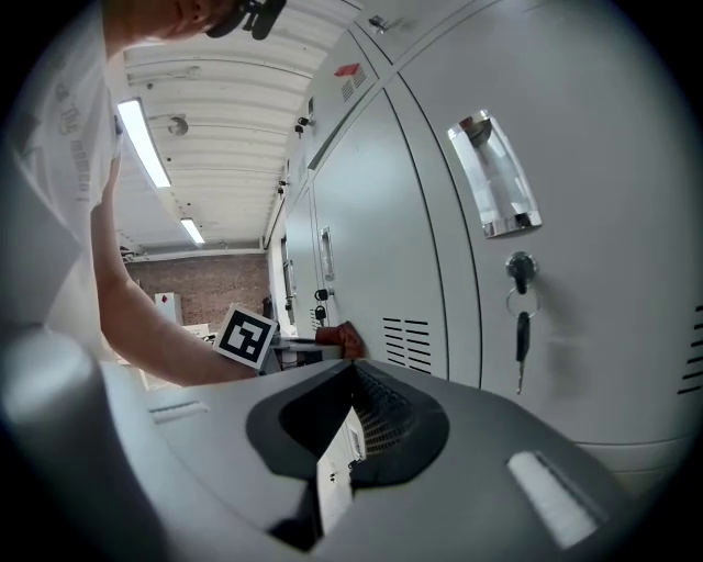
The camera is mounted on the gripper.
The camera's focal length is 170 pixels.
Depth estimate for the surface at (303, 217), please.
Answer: 42.3 cm.
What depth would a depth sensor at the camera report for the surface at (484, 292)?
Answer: 10.6 cm.
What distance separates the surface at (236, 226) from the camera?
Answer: 297.8 cm.
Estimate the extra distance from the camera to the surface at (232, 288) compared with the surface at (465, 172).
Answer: 340.0 cm.
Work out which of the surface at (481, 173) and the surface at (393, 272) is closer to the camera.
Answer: The surface at (481, 173).
